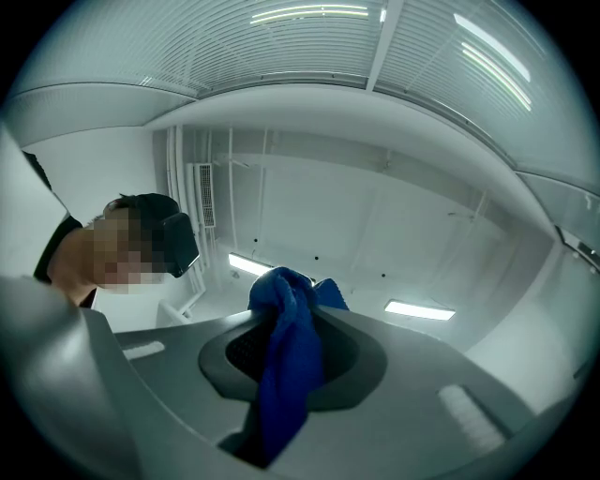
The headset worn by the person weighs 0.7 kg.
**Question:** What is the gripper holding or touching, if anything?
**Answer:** A blue cloth

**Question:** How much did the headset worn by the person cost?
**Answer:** The photo can't show what the headset cost.

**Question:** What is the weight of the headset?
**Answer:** 0.7 kg

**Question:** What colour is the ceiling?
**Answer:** White

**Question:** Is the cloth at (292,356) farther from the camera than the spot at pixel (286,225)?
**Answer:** no

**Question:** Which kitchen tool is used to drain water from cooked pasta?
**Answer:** A colander

